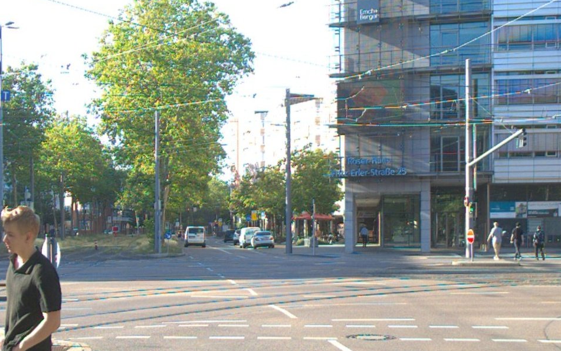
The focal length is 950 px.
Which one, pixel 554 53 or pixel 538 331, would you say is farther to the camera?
pixel 554 53

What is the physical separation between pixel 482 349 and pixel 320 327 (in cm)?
343

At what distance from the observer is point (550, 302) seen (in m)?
20.0

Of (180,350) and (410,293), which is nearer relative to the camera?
(180,350)

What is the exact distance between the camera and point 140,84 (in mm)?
66467

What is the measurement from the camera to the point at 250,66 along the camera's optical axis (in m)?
75.0

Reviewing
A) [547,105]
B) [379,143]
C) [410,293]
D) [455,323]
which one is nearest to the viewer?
[455,323]

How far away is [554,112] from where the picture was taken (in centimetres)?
6066

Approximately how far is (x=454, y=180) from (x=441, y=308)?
4493 centimetres

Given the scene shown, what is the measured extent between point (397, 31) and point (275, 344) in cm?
5316

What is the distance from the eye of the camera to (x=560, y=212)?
62.4 m

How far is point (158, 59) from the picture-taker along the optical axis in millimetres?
69403

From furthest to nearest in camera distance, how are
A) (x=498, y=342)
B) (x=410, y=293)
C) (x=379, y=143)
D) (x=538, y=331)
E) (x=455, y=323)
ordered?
(x=379, y=143)
(x=410, y=293)
(x=455, y=323)
(x=538, y=331)
(x=498, y=342)

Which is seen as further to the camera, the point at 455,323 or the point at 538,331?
the point at 455,323

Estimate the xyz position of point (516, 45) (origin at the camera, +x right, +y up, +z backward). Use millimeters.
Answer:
(15002, 7843, -61647)

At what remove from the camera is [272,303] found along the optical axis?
67.9 feet

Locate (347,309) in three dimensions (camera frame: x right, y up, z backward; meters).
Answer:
(1.32, -2.53, -18.77)

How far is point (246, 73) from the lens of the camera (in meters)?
74.0

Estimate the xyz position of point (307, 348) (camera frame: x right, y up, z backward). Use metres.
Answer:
(0.36, -2.21, -12.70)

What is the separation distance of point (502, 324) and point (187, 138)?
64.0 m

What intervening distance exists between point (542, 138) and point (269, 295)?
41.3m

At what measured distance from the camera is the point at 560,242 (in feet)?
204

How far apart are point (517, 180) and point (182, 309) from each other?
148 ft
